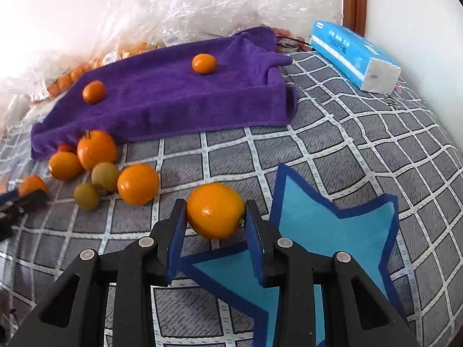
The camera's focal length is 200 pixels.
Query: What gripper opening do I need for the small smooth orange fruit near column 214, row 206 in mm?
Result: 32 mm
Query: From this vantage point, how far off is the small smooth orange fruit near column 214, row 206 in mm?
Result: 101 mm
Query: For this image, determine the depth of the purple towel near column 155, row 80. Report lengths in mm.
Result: 294 mm
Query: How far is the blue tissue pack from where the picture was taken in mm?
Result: 184 mm
